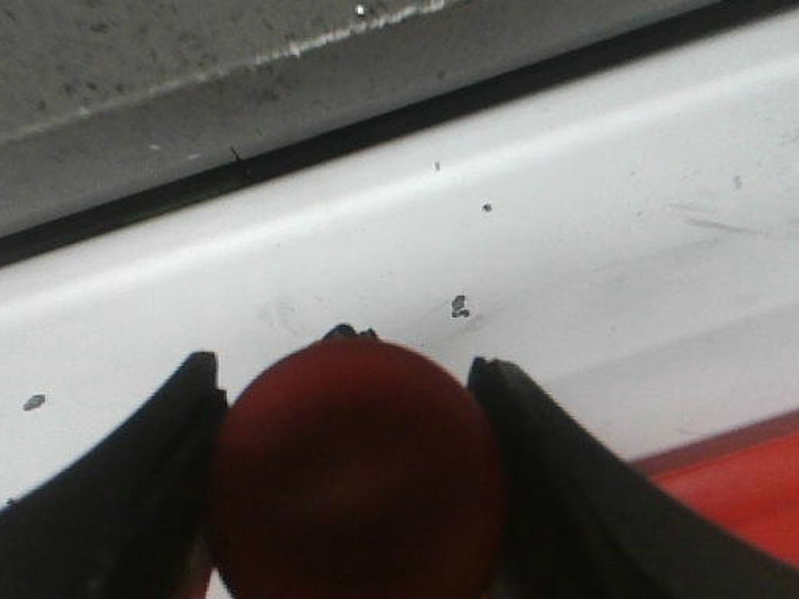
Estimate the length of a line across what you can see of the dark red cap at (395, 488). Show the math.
Physical size ≈ 3.7 cm
Edge pixels: (210, 488), (502, 488)
Apparent size = 502 - 210 = 292 px
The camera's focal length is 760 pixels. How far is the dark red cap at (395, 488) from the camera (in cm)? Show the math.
Distance from the camera = focal length · physical size / apparent size = 760 · 3.7 / 292 = 9.6 cm
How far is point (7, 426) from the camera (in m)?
0.257
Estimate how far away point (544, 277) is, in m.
0.256
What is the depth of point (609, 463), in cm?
8.8
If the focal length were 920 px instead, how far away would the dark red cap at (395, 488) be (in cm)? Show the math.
Distance from the camera = focal length · physical size / apparent size = 920 · 3.7 / 292 = 11.7 cm
